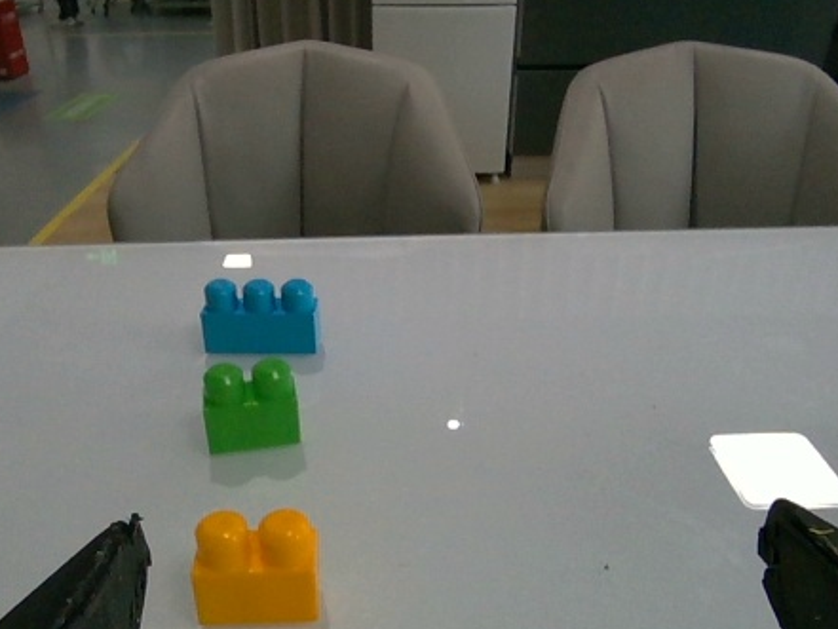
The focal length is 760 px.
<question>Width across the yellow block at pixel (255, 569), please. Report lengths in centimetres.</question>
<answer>about 6.3 centimetres</answer>
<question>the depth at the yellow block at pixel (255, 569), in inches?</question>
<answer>about 14.9 inches</answer>
